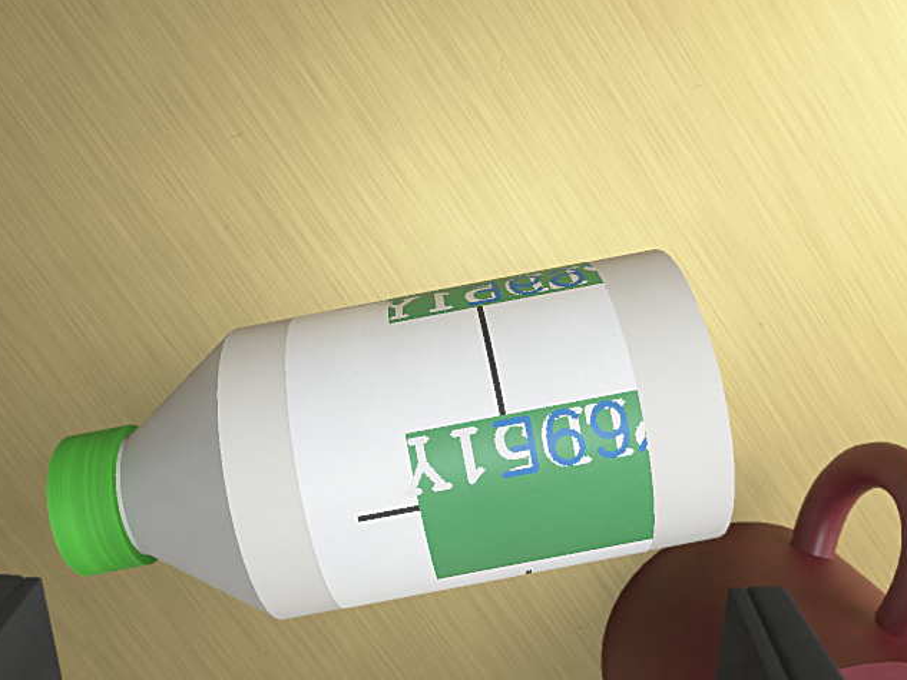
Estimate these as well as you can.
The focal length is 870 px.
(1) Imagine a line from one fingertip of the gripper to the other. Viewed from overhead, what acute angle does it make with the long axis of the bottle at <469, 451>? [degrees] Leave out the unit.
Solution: 11
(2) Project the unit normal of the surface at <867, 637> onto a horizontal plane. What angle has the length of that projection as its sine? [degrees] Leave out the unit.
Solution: 90
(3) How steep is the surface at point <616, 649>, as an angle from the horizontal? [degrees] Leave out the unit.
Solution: 90
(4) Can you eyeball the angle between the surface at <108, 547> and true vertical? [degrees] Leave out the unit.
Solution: 66
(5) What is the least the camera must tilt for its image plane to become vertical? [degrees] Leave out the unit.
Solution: 81
